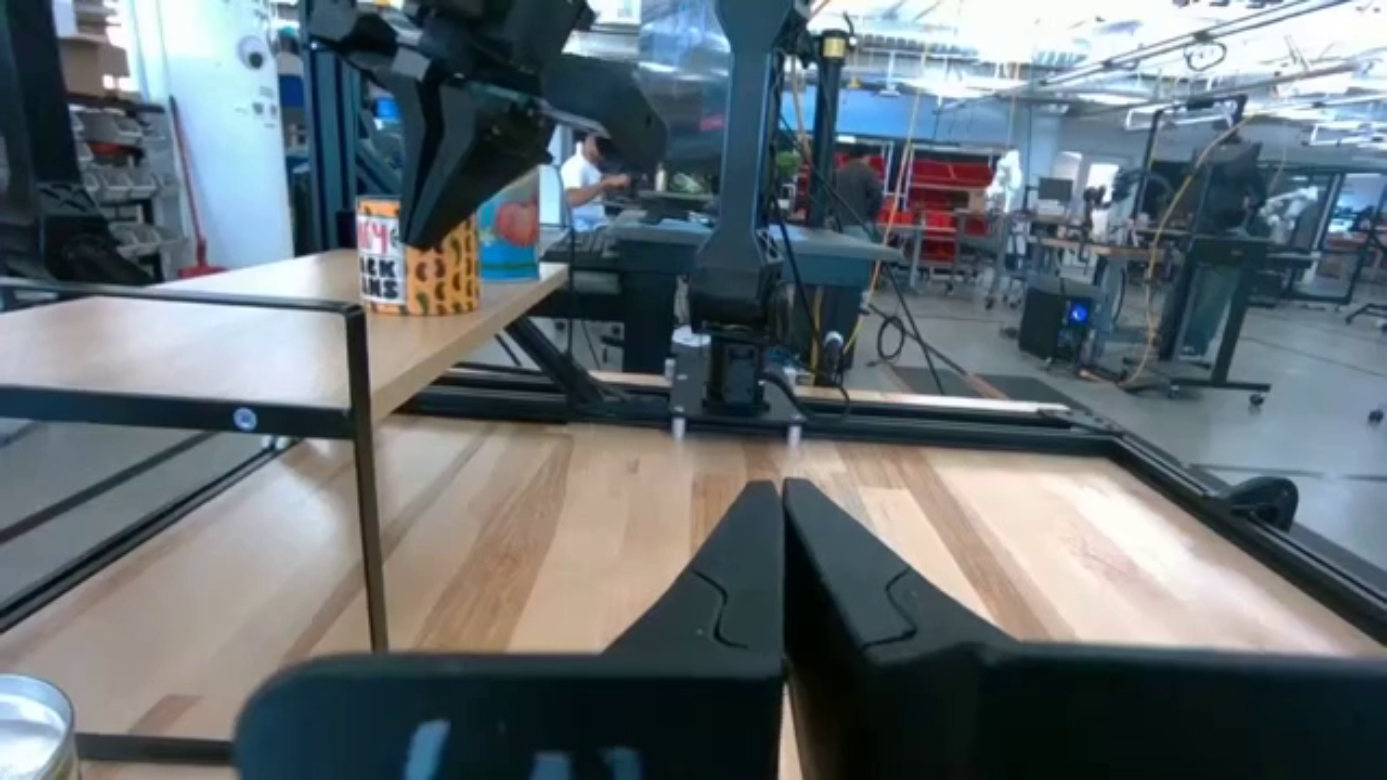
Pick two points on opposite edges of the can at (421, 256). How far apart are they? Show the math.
Physical span ~ 6.2 cm
Opposite edges: (358, 256), (477, 256)
Apparent span = 477 - 358 = 119 px
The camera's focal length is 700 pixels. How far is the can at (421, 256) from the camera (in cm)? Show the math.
Distance from the camera = focal length * physical span / apparent span = 700 * 6.2 / 119 = 36.5 cm
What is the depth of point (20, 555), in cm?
37.7
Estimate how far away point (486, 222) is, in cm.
47.7
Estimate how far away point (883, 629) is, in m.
0.062
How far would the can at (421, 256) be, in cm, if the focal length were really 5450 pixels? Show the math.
Distance from the camera = focal length * physical span / apparent span = 5450 * 6.2 / 119 = 283.9 cm
